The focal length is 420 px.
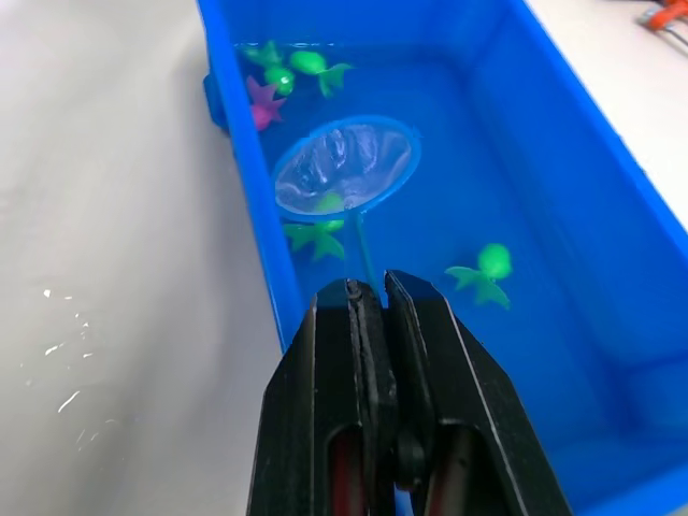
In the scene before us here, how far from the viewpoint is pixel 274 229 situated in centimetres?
14.1

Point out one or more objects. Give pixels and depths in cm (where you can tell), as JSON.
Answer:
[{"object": "green toy fish", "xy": [328, 200], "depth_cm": 20.5}, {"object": "net", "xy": [346, 166]}]

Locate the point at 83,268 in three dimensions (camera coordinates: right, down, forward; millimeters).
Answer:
(-128, 6, 204)

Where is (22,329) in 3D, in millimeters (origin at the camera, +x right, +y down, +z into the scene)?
(-145, 33, 186)

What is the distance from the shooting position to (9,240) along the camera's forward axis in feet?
0.660

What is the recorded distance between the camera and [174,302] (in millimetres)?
206

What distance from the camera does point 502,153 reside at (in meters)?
0.272

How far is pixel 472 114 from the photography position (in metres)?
0.286

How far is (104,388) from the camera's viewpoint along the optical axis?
0.183 meters

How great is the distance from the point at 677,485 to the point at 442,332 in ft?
0.475

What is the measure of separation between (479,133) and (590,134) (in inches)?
2.92

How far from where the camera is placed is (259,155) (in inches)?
6.11

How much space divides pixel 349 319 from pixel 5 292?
198mm

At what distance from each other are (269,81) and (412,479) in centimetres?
23.0

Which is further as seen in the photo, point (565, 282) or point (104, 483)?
point (565, 282)

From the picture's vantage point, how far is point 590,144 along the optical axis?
221 millimetres
